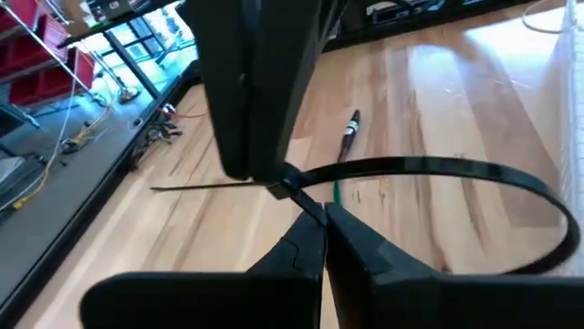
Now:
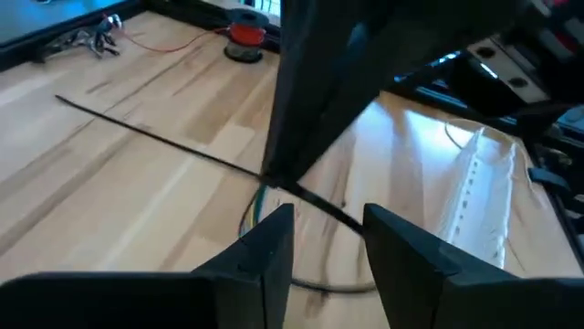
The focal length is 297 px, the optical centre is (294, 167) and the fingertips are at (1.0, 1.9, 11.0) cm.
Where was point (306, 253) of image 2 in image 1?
[408, 233]
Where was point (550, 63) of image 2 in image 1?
out of view
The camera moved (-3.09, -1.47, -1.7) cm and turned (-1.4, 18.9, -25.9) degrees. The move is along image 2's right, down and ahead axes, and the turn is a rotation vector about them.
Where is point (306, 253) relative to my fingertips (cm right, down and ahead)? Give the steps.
Same point in image 1: (408, 233)
Lens distortion: small
Without the rotation = (408, 233) rotated by (1.4, -18.9, 25.9) degrees = (272, 242)
Disparity in x = 272 - 306 = -34 px
Pixels from centre = 272 - 294 = -22 px
Depth = (focal length * move right - pixels from centre * move ahead) / disparity = (297 * (-3.09) - (-22) * (-1.7)) / (-34) = (-917.73 - 37.4) / (-34) = -955.13 / (-34) = 28.1 cm
Right of the camera = (x - centre x) * depth / focal length = (306 - 294) * 28.1 / 297 = 1.1 cm
Down from the camera = (y - centre y) * depth / focal length = (253 - 167) * 28.1 / 297 = 8.1 cm
Offset = (right, down, depth) - fingertips = (1.1, 8.1, 28.1) - (1.0, 1.9, 11.0) = (0.1, 6.2, 17.1) cm
Is that point where the fingertips would close? no
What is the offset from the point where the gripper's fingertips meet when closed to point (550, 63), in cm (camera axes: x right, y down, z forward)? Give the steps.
Same point in image 1: out of view, so can't triangulate
Estimated depth ~ 11.6 cm
Right of the camera ~ 10.2 cm
Down from the camera ~ -4.1 cm
Offset = (right, down, depth) - fingertips = (10.2, -4.1, 11.6) - (1.0, 1.9, 11.0) = (9.2, -6.0, 0.6) cm
Is that point where the fingertips would close? no
